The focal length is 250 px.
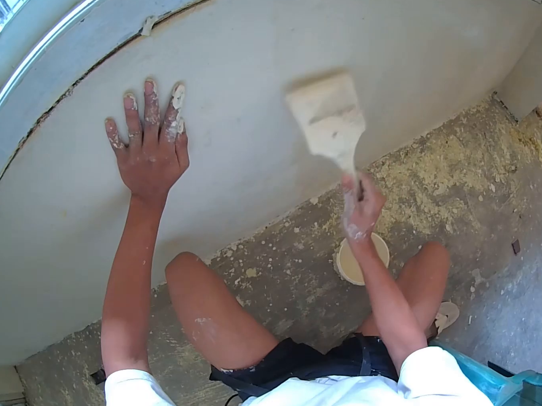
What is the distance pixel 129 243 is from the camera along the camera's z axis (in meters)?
0.276

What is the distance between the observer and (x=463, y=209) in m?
0.732

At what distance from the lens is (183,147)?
278 mm

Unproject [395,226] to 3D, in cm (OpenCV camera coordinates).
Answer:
(42.4, 8.3, 76.0)

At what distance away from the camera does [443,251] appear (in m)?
0.480

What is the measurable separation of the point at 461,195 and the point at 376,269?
71.3 centimetres

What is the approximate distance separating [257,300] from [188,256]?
349 mm

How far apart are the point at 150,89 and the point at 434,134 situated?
3.400ft

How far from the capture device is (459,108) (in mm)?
825

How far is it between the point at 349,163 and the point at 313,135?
0.075 metres

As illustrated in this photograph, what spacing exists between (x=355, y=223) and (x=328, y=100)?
0.176 meters

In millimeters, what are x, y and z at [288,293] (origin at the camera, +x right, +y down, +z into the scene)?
(52, 292, 748)

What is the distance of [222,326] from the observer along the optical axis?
0.412m

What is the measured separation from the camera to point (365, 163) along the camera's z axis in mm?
820

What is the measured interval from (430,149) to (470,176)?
8.52 inches

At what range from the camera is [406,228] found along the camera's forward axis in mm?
751

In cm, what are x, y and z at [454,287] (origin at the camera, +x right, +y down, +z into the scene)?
(65.6, 31.1, 66.1)

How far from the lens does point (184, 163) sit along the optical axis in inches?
11.42
